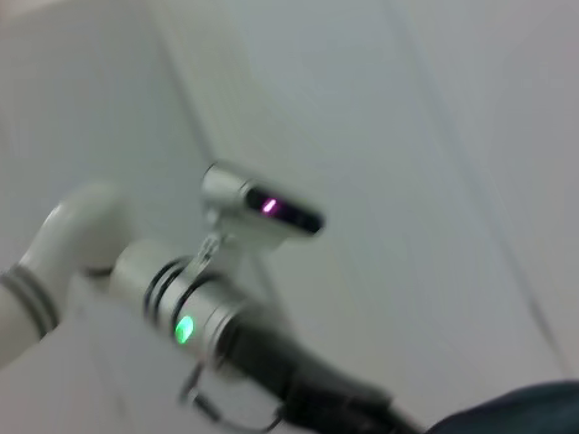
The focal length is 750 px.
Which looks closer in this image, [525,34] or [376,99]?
[525,34]

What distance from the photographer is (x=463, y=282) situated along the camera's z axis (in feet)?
2.975

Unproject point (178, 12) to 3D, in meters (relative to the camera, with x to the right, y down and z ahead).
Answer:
(-0.202, -0.373, 1.367)

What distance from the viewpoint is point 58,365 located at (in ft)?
4.614

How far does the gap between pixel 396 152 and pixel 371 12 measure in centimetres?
17.1

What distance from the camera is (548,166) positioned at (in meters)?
0.705

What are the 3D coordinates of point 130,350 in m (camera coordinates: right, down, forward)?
(-0.308, 0.259, 1.438)

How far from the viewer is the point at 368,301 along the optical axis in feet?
3.770

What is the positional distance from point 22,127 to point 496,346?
0.993m

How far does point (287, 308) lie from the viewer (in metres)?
1.458

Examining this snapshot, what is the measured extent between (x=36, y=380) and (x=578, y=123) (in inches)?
43.51

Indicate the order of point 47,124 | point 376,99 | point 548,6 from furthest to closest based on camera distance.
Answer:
point 47,124, point 376,99, point 548,6

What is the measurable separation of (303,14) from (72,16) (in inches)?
27.14

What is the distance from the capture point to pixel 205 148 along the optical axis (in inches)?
59.44

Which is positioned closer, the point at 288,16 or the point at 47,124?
the point at 288,16

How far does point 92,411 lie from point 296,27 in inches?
32.84

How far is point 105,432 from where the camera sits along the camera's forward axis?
55.68 inches

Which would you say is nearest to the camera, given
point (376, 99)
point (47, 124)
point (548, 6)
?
point (548, 6)

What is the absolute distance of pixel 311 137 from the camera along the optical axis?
1102 millimetres

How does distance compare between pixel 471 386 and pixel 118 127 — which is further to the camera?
pixel 118 127

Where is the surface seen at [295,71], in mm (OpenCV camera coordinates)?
(8, -207, 1065)

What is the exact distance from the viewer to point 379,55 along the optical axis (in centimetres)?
87.1

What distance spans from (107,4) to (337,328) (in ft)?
2.605
